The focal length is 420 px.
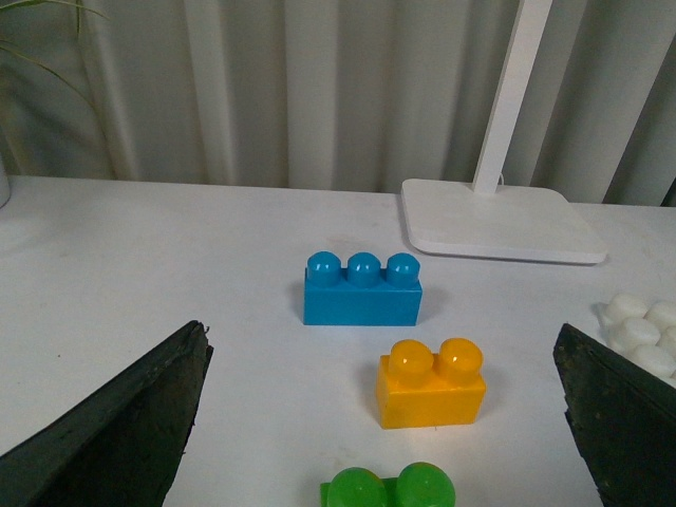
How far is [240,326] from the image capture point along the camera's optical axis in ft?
1.151

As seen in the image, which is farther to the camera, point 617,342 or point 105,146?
point 105,146

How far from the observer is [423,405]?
0.868 ft

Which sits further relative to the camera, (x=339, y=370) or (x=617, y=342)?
(x=617, y=342)

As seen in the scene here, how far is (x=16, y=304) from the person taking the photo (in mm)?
361

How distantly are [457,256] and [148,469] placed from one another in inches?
16.55

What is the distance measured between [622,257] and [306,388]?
1.318 feet

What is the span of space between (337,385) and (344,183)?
40.3 centimetres

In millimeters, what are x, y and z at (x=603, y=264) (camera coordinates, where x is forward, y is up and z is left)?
(463, -6, -295)

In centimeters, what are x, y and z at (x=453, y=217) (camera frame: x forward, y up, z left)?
(49.4, 5.0, -13.6)

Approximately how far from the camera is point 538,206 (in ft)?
1.746

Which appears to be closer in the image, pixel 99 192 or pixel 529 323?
pixel 529 323

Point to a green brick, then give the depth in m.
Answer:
[390, 488], 0.203 m

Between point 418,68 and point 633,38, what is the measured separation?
26.1 cm

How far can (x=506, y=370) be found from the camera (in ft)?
1.063

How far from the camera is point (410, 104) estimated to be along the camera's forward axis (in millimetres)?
584

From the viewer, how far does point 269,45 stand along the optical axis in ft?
1.853

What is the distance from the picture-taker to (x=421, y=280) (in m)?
0.418
